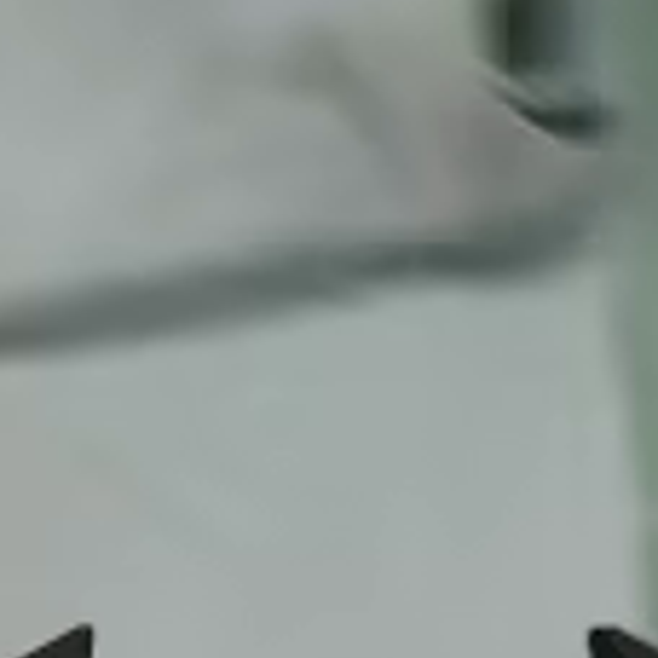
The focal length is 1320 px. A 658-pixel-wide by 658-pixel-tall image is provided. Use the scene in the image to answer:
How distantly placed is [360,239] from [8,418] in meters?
0.109

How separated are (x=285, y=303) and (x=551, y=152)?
0.217 feet

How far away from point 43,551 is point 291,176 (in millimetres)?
123

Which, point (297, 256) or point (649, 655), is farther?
point (297, 256)

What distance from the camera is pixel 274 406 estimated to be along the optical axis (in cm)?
28.8

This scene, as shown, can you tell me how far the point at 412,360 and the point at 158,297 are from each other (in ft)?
0.203

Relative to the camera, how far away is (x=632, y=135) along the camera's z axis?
24.1cm

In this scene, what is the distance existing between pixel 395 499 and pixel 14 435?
0.103 meters

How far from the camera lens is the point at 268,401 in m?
0.288

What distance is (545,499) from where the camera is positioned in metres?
0.267

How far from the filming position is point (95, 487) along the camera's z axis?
0.318 metres

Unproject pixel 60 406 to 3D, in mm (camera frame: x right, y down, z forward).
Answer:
(-64, 19, 317)

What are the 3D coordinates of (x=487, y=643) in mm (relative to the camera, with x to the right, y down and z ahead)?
(34, 68, 281)

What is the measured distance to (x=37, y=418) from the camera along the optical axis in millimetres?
321

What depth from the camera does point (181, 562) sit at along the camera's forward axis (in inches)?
12.28

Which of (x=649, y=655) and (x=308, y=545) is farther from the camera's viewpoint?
(x=308, y=545)

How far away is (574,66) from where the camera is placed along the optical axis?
0.797 ft

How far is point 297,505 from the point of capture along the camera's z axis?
29.2 centimetres

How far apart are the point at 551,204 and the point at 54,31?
11.9 cm

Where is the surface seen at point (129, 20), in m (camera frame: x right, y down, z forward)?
(-0.042, -0.066, 0.286)
